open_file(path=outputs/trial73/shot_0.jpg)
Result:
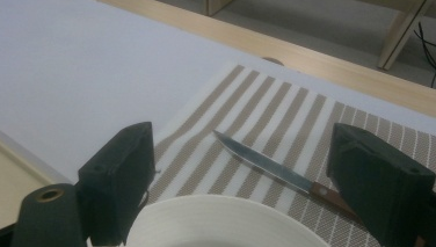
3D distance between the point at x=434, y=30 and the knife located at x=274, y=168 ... 200 cm
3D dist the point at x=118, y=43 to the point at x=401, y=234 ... 40 cm
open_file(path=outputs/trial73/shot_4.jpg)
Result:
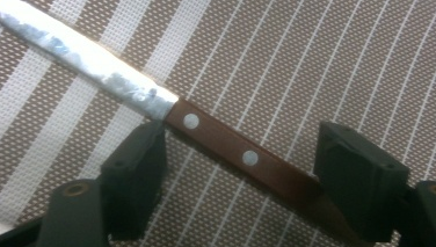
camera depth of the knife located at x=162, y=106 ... 11 cm
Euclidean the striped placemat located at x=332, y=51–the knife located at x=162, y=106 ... 9 cm
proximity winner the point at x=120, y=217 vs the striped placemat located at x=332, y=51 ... the point at x=120, y=217
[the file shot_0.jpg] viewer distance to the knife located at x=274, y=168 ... 24 cm
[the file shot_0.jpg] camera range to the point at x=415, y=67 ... 157 cm
